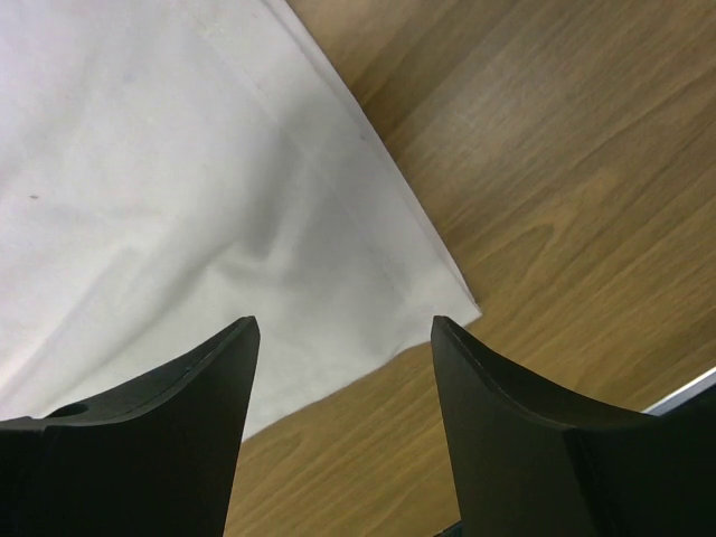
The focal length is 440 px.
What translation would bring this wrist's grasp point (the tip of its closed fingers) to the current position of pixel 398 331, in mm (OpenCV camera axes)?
(22, 7, 41)

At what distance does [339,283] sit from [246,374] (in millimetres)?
57

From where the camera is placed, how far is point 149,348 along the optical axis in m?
0.191

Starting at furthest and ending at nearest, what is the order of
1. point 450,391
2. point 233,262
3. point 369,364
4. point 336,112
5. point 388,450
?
1. point 388,450
2. point 369,364
3. point 233,262
4. point 336,112
5. point 450,391

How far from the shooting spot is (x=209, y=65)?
142 mm

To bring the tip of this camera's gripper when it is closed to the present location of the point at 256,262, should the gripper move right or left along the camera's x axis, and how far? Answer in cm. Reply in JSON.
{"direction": "left", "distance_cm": 3.5}

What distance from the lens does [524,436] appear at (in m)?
0.068

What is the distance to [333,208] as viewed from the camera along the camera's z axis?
0.540 ft

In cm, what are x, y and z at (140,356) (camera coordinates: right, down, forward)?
(-9.7, 3.8, 19.2)

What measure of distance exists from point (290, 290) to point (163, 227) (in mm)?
54

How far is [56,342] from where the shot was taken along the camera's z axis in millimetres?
188

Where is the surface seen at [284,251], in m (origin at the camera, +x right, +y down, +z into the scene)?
(-0.030, -0.008, 0.172)

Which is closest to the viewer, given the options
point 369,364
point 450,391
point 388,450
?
point 450,391

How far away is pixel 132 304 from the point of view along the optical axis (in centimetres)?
18.1

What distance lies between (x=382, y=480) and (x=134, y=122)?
203mm

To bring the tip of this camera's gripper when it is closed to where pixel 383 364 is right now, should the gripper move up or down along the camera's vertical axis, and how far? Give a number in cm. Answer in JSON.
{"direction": "down", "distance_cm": 2.2}

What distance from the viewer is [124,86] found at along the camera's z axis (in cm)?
14.4

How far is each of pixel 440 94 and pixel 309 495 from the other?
0.209 metres

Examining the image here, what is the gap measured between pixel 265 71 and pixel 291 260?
6.9 centimetres

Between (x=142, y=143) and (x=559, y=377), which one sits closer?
(x=142, y=143)

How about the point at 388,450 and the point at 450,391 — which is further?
the point at 388,450

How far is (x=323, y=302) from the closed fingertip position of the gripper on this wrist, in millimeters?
36

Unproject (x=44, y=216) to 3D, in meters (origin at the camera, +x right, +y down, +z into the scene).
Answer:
(-0.119, -0.020, 0.163)

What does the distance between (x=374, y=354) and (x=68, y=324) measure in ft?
0.430

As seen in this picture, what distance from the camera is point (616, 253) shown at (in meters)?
0.176

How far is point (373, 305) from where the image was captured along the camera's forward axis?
0.184 m

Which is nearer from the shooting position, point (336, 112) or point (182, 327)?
point (336, 112)
